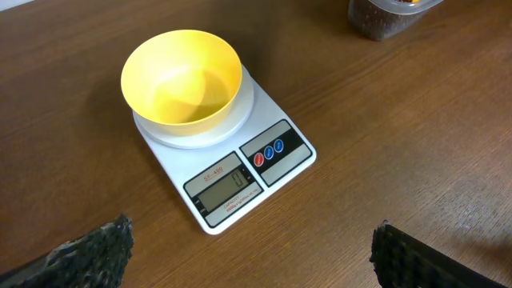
As seen by the hand camera, should the hand move up or down to line up on the yellow scoop at (182, 70)? Use a full sentence.
In image space, the end effector points at the yellow scoop at (182, 70) after moving up.
How far do the arm's fingertips sit from the scale at (230, 164)? Use a full sentence.
Right now, the scale at (230, 164) is 19.5 cm from the gripper tips.
Lateral offset direction of the yellow scoop at (182, 70) relative to the TCP: left or right? Use a full sentence.
The yellow scoop at (182, 70) lies to the gripper's left.
Which side would I find the blue TARE button at (278, 144) on relative to my fingers, left or right? Use a full sentence.
With the gripper as reference, the blue TARE button at (278, 144) sits to the right.
